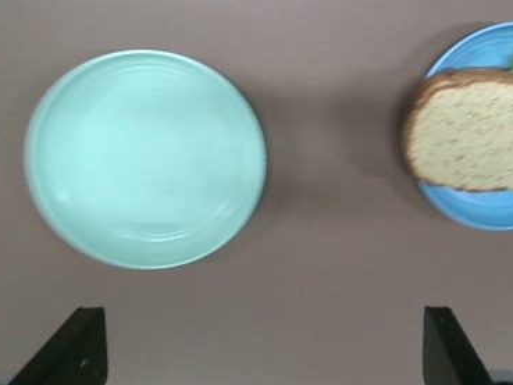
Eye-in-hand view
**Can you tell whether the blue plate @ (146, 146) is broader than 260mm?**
No.

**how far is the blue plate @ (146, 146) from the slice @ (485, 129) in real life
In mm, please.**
300

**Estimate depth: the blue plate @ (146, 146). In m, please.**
0.480

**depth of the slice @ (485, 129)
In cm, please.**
47.0

